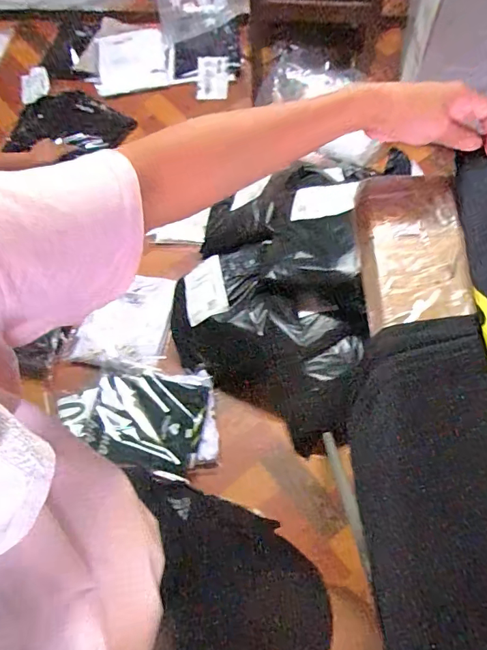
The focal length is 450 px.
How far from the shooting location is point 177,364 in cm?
112.5

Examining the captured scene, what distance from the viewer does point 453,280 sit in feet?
1.269

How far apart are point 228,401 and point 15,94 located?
1529 millimetres

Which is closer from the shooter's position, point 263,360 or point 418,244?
point 418,244

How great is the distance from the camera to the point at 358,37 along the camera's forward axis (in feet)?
5.540

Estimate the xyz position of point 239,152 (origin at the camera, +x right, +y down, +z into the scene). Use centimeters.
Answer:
(-0.4, -14.7, 38.6)

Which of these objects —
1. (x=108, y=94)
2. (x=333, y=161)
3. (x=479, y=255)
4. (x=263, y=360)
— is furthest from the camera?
(x=108, y=94)

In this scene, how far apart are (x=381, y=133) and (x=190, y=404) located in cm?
77.2

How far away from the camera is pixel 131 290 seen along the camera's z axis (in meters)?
1.228

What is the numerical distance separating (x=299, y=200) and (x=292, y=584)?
2.809 ft

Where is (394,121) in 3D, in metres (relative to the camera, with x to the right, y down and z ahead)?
(0.134, -0.180, 0.402)

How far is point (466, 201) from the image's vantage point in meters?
0.419

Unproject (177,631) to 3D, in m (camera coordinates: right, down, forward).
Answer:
(-0.071, 0.329, 0.487)

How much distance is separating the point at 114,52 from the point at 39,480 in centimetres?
186.5

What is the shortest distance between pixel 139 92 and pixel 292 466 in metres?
1.427

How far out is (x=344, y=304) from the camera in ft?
3.277

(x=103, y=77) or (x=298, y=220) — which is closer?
(x=298, y=220)

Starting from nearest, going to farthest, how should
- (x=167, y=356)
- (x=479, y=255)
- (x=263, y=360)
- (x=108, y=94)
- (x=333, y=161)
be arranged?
1. (x=479, y=255)
2. (x=263, y=360)
3. (x=167, y=356)
4. (x=333, y=161)
5. (x=108, y=94)

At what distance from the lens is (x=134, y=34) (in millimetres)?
1739

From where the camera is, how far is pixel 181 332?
1.056m

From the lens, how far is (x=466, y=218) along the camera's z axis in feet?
1.354

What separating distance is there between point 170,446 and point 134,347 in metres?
0.283
